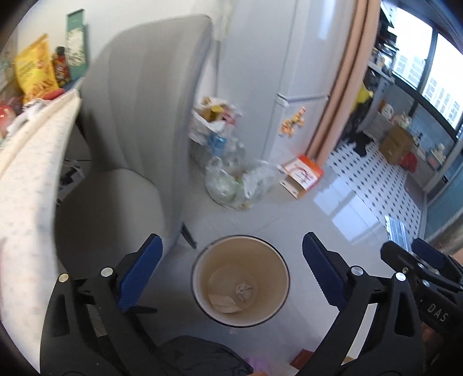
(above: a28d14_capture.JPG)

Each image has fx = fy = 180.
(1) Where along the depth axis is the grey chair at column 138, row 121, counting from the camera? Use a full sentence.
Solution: From the look of it, the grey chair at column 138, row 121 is 0.404 m from the camera.
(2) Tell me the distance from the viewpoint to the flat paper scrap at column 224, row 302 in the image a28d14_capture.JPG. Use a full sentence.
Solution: The camera sees the flat paper scrap at column 224, row 302 in the image a28d14_capture.JPG at a depth of 0.528 m.
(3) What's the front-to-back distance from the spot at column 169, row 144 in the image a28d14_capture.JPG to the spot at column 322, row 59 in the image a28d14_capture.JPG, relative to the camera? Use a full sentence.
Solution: Relative to the camera, the spot at column 322, row 59 in the image a28d14_capture.JPG is deeper than the spot at column 169, row 144 in the image a28d14_capture.JPG by 0.324 m.
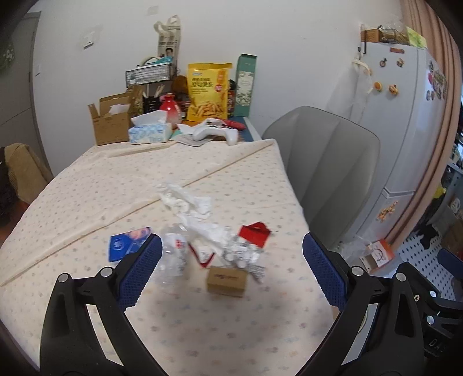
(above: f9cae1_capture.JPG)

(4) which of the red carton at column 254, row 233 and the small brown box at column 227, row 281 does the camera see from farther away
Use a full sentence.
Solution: Of the red carton at column 254, row 233 and the small brown box at column 227, row 281, the one sitting further away is the red carton.
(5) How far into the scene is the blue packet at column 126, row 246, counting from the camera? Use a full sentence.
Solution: From the look of it, the blue packet at column 126, row 246 is 0.215 m from the camera.
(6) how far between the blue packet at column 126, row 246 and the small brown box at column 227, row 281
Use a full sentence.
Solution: The straight-line distance between the blue packet at column 126, row 246 and the small brown box at column 227, row 281 is 0.153 m.
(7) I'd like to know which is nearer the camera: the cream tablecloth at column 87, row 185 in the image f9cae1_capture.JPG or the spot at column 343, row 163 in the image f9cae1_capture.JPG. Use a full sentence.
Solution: Between the cream tablecloth at column 87, row 185 in the image f9cae1_capture.JPG and the spot at column 343, row 163 in the image f9cae1_capture.JPG, the one that comes first in depth is the cream tablecloth at column 87, row 185 in the image f9cae1_capture.JPG.
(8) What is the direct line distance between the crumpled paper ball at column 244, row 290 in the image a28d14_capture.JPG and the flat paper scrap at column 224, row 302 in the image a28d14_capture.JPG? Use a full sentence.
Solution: The distance from the crumpled paper ball at column 244, row 290 in the image a28d14_capture.JPG to the flat paper scrap at column 224, row 302 in the image a28d14_capture.JPG is 0.084 m.
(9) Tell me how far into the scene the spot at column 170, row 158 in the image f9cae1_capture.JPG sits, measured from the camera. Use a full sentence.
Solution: The spot at column 170, row 158 in the image f9cae1_capture.JPG sits 0.464 m from the camera.
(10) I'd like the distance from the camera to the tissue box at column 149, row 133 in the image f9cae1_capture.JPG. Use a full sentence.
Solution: The camera sees the tissue box at column 149, row 133 in the image f9cae1_capture.JPG at a depth of 0.530 m.
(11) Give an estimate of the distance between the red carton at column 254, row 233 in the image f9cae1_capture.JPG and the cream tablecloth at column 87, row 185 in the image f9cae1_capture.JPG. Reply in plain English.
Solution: Straight-line distance, the red carton at column 254, row 233 in the image f9cae1_capture.JPG to the cream tablecloth at column 87, row 185 in the image f9cae1_capture.JPG: 0.424 m.
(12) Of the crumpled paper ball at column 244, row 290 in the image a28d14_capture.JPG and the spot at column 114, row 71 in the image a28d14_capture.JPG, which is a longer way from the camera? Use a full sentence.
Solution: Depth comparison of the crumpled paper ball at column 244, row 290 in the image a28d14_capture.JPG and the spot at column 114, row 71 in the image a28d14_capture.JPG: the farther is the crumpled paper ball at column 244, row 290 in the image a28d14_capture.JPG.
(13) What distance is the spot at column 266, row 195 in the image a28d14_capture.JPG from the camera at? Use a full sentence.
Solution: In camera coordinates, the spot at column 266, row 195 in the image a28d14_capture.JPG has a depth of 1.086 m.
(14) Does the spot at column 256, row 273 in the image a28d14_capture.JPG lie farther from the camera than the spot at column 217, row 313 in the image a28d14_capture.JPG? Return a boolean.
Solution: True
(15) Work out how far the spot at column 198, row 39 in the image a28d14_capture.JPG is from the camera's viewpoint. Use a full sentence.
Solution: The distance between the lens and the spot at column 198, row 39 in the image a28d14_capture.JPG is 0.220 m.
